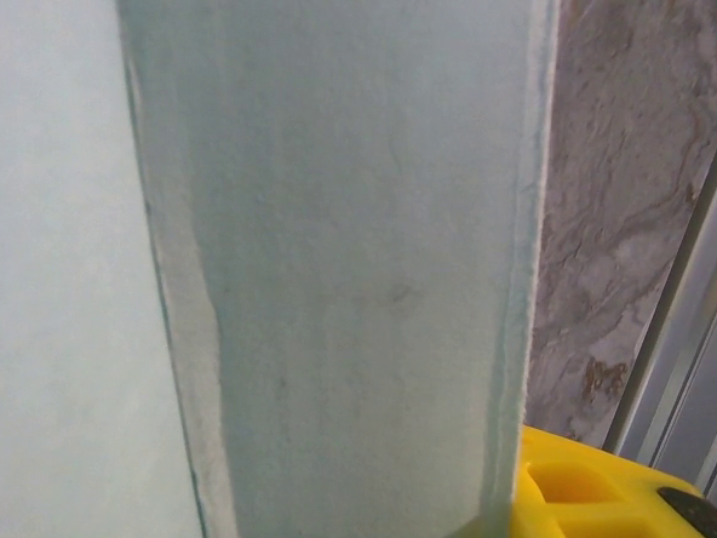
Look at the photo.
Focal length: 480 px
Between the spot at pixel (x=675, y=106) and the spot at pixel (x=707, y=379), the object deeper in the scene is the spot at pixel (x=707, y=379).
In camera coordinates, the spot at pixel (x=581, y=503) has a depth of 2.4in.
The depth at the spot at pixel (x=614, y=427) is 7.5in.
Along the camera's viewing axis, the spot at pixel (x=654, y=74) is 6.1in out.
Looking through the camera, the spot at pixel (x=583, y=91) is about 6.1in away.
The z-distance from the camera to the spot at pixel (x=675, y=153) is 6.4in.
